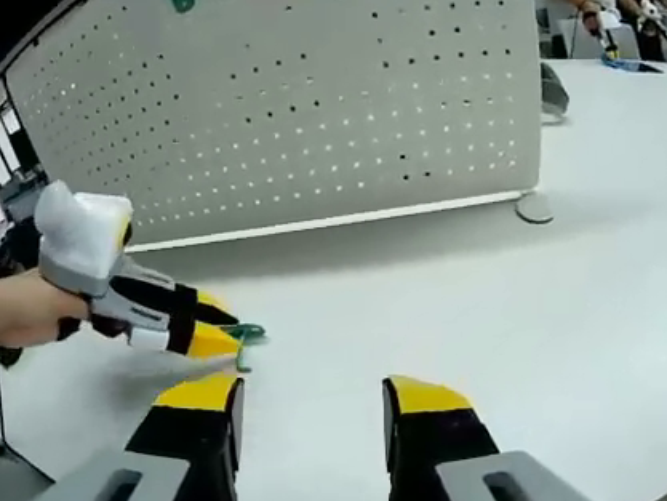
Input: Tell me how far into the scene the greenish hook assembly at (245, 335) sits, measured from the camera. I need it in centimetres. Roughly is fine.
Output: It's about 30 centimetres away.
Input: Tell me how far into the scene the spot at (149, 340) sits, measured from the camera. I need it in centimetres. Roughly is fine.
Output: It's about 23 centimetres away.
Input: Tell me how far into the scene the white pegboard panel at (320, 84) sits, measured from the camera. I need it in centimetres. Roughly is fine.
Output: It's about 31 centimetres away.
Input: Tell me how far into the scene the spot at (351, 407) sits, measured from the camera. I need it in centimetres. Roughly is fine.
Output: It's about 23 centimetres away.
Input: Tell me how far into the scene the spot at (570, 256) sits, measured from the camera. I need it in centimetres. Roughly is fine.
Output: It's about 28 centimetres away.
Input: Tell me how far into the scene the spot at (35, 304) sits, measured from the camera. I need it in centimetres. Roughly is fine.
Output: It's about 18 centimetres away.
